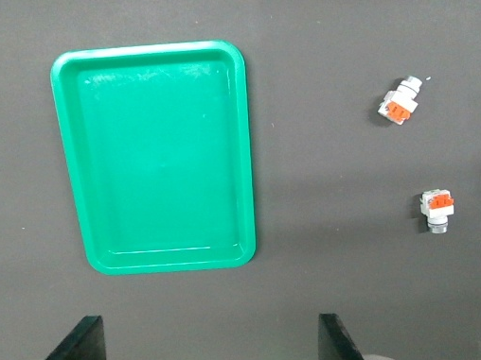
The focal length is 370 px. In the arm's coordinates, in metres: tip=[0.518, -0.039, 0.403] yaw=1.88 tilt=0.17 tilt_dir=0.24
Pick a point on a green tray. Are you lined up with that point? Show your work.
Green tray: pixel (153, 115)
Where the gripper would land: (231, 174)
Offset right in the image ≈ -0.111 m
Offset up in the image ≈ 0.088 m
Image right, in the arm's axes = (cos(yaw), sin(yaw)) = (cos(1.88), sin(1.88)) = (-0.304, 0.953)
Image up, in the arm's axes = (-sin(yaw), cos(yaw)) = (-0.953, -0.304)
Move = offset right × image right + offset up × image up = -0.111 × (-0.304, 0.953) + 0.088 × (-0.953, -0.304) = (-0.050, -0.133) m
Target = tip + move = (0.518, -0.039) + (-0.050, -0.133) = (0.468, -0.172) m
Length of the move = √((-0.050)² + (-0.133)²) = 0.142 m
Lined up (within 0.02 m)? 0.142 ≥ 0.02, so no
